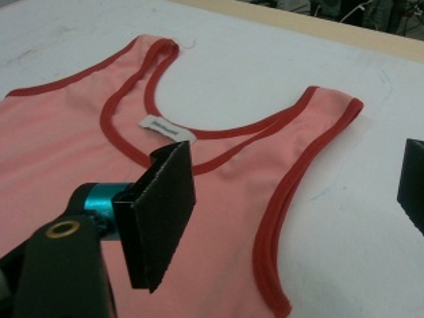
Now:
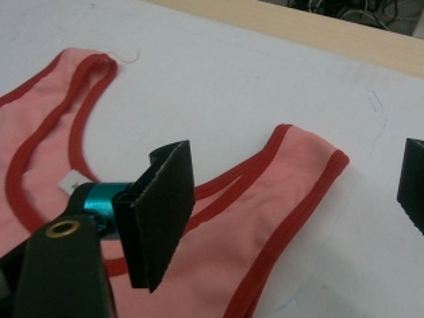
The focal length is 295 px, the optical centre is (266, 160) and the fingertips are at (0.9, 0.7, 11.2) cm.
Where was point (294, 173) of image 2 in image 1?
[320, 115]
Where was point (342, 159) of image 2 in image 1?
[358, 103]
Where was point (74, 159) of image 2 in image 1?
[150, 108]
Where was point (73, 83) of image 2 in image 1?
[146, 58]
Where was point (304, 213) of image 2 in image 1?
[329, 137]
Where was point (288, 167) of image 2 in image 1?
[316, 112]
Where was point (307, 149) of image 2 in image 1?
[330, 100]
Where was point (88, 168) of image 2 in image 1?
[161, 114]
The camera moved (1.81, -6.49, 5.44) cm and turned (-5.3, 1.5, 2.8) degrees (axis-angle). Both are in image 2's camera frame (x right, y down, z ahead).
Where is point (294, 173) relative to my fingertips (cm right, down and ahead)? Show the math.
Same point in image 1: (320, 115)
Lens distortion: small
Without the rotation = (320, 115) rotated by (5.3, -1.5, -2.8) degrees = (310, 84)
Disparity in y = 84 - 173 = -89 px
Pixels from centre = 84 - 160 = -76 px
Depth = (focal length * move down - pixels from centre * move ahead) / disparity = (295 * (-6.49) - (-76) * 5.44) / (-89) = (-1914.55 - (-413.44)) / (-89) = -1501.11 / (-89) = 16.9 cm
Right of the camera = (x - centre x) * depth / focal length = (294 - 266) * 16.9 / 295 = 1.6 cm
Down from the camera = (y - centre y) * depth / focal length = (173 - 160) * 16.9 / 295 = 0.7 cm
From the fingertips = (right, down, depth) - fingertips = (1.6, 0.7, 16.9) - (0.9, 0.7, 11.2) = (0.7, 0.0, 5.7) cm
Between the fingers? no
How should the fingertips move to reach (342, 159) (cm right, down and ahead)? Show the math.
Same point in image 1: (358, 103)
Lens distortion: small
Without the rotation = (358, 103) rotated by (5.3, -1.5, -2.8) degrees = (348, 70)
Disparity in y = 70 - 159 = -89 px
Pixels from centre = 70 - 160 = -90 px
Depth = (focal length * move down - pixels from centre * move ahead) / disparity = (295 * (-6.49) - (-90) * 5.44) / (-89) = (-1914.55 - (-489.6)) / (-89) = -1424.95 / (-89) = 16.0 cm
Right of the camera = (x - centre x) * depth / focal length = (342 - 266) * 16.0 / 295 = 4.1 cm
Down from the camera = (y - centre y) * depth / focal length = (159 - 160) * 16.0 / 295 = -0.1 cm
From the fingertips = (right, down, depth) - fingertips = (4.1, -0.1, 16.0) - (0.9, 0.7, 11.2) = (3.2, -0.8, 4.8) cm
Between the fingers? no
